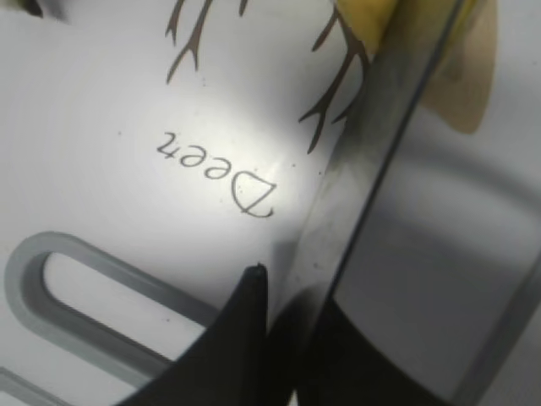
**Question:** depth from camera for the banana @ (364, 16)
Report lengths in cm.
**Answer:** 12.9

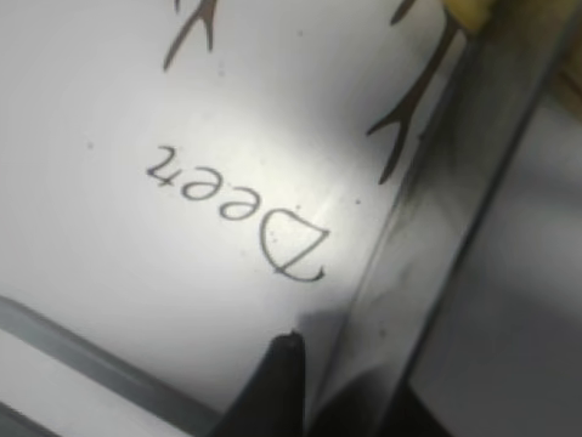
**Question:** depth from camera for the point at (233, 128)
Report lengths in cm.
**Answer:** 13.2

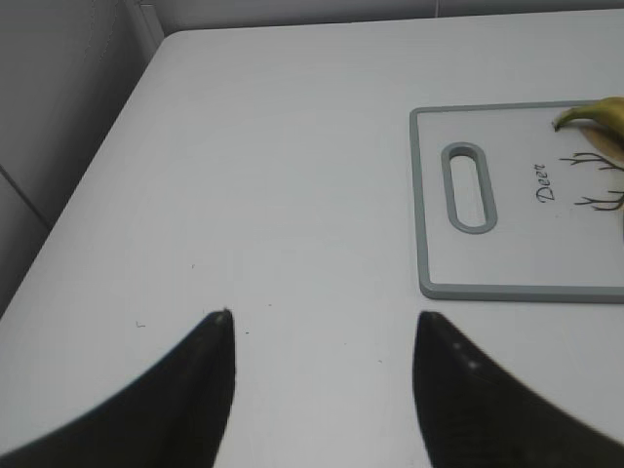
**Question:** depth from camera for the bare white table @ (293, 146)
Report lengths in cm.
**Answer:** 52.0

